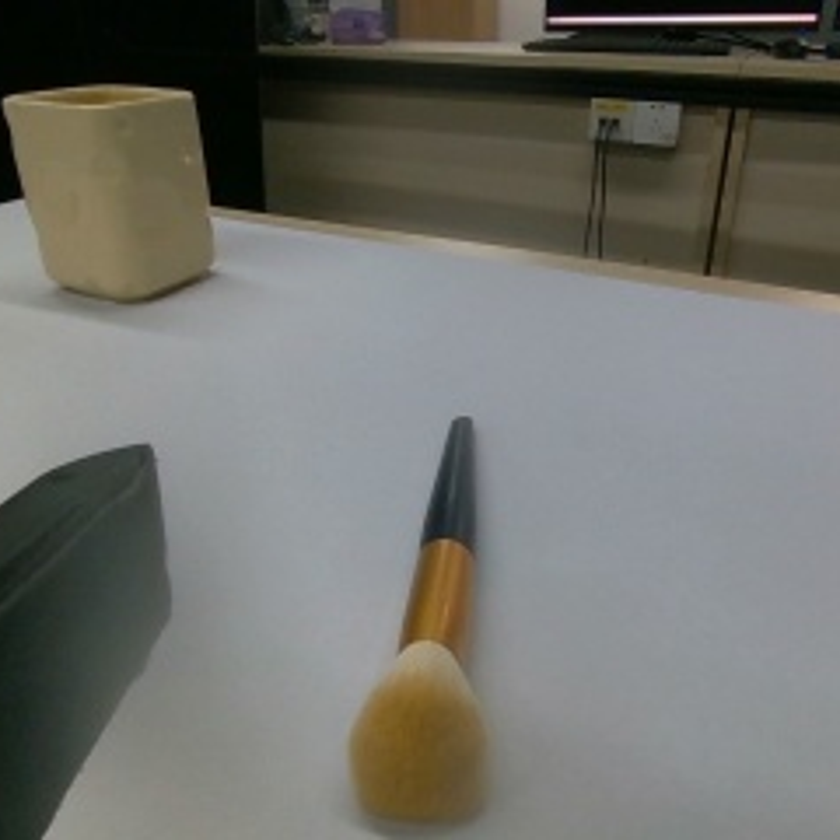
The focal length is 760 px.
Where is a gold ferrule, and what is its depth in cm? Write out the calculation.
Location: (435, 621)
Endpoints: (411, 592), (470, 602)
Apparent span = √((470 − 411)² + (602 − 592)²) = 60 px
Real span ≈ 1.6 cm
Depth = focal length × real span / apparent span = 760 × 1.6 / 60 = 20.3 cm
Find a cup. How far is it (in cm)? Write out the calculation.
Location: (106, 138)
Endpoints: (31, 205), (203, 176)
Apparent span = √((203 − 31)² + (205 − 176)²) = 174 px
Real span ≈ 9.5 cm
Depth = focal length × real span / apparent span = 760 × 9.5 / 174 = 41.5 cm
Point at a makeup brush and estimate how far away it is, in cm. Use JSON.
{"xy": [418, 743], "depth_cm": 15.7}
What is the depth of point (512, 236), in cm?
161.2
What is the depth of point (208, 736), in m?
0.181
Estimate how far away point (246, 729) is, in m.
0.183
